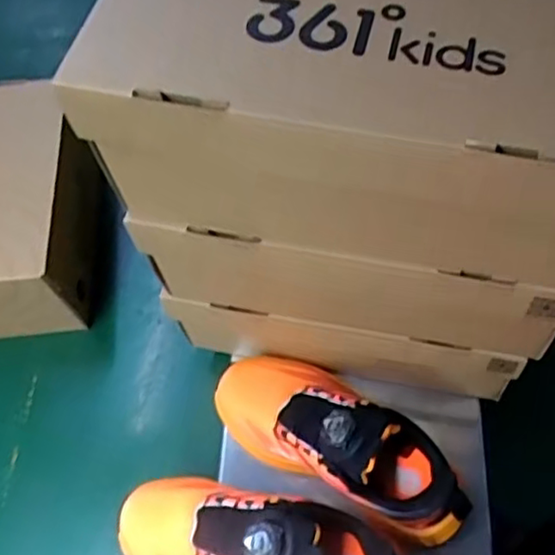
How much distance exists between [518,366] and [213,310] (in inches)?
9.65

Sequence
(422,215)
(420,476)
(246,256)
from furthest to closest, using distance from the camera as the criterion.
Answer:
(420,476) > (246,256) > (422,215)

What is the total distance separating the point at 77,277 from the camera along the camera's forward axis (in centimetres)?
67.2

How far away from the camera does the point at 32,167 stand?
65.4cm

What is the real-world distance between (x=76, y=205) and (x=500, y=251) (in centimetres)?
42.3

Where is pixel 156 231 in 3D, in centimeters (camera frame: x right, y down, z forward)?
(-7.8, -3.0, 43.7)

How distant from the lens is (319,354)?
0.563 m

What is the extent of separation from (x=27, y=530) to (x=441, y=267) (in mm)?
446

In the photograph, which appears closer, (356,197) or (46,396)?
(356,197)

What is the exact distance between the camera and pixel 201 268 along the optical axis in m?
0.470

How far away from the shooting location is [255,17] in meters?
0.348

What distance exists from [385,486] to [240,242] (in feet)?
0.774

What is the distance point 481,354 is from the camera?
0.487 metres

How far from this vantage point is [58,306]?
0.640 m

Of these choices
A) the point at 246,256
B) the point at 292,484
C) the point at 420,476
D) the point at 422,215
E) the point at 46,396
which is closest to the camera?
the point at 422,215

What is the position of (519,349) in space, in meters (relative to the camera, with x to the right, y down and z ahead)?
(0.180, 0.054, 0.467)

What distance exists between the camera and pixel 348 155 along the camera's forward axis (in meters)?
0.318

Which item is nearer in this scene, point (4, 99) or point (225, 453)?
point (225, 453)

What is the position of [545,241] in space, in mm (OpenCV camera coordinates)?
(147, -20, 343)

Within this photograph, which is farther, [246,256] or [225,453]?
[225,453]

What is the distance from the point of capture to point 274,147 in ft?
1.085

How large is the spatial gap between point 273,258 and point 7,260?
0.947ft

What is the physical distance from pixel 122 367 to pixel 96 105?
0.389m
